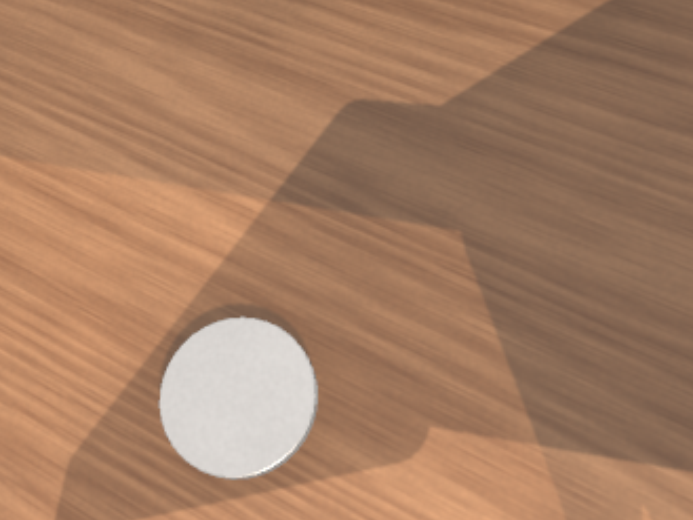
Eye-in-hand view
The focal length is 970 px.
the depth at the coin at (239,398)? -> about 117 millimeters
So is the spot at pixel (371,396) further from the camera than 69 millimeters, would you say? Reply YES or NO. -> YES
Estimate how far from the lens the spot at pixel (599,22) is. -> about 128 millimeters
how far away is the spot at pixel (382,375) from the camera in this shot -> about 117 millimeters
Where along the depth axis is the spot at pixel (645,198), counting from the camera? -> about 119 millimeters
